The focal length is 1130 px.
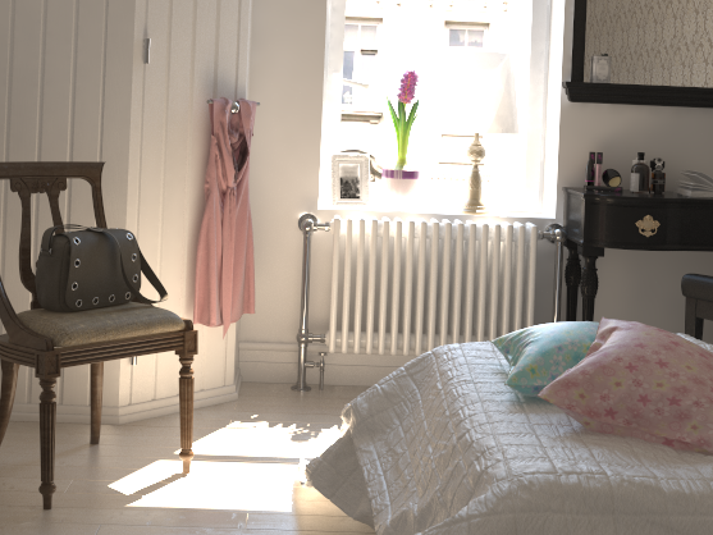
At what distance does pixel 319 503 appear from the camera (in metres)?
3.24

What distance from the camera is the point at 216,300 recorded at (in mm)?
4050

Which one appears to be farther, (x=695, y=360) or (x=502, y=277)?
(x=502, y=277)

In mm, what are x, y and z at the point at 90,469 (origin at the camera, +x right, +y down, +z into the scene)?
(-788, 589, 3438)

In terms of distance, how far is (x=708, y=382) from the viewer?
2.17 metres

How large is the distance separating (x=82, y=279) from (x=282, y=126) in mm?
1430

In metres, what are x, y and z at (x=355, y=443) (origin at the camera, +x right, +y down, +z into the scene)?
(0.00, 0.43, 2.87)

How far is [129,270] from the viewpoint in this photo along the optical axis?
3390 mm

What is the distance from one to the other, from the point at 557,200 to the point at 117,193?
1.77 meters

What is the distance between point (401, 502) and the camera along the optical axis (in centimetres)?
247

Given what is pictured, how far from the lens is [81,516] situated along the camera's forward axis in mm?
3062

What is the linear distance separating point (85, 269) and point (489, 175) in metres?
2.06

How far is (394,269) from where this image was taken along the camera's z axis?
4381mm

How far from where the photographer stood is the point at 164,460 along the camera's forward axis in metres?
3.55

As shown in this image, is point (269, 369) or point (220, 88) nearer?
point (220, 88)

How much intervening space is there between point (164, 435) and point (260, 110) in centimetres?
135

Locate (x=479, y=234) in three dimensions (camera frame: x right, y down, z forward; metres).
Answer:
(0.48, -0.13, 4.41)

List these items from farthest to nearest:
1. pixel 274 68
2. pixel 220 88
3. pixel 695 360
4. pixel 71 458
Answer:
1. pixel 274 68
2. pixel 220 88
3. pixel 71 458
4. pixel 695 360

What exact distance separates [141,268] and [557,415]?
1615 mm

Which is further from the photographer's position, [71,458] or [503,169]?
[503,169]

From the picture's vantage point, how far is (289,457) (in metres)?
3.64

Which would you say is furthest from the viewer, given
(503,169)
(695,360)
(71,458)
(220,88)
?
(503,169)

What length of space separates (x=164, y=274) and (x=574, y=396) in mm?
2088
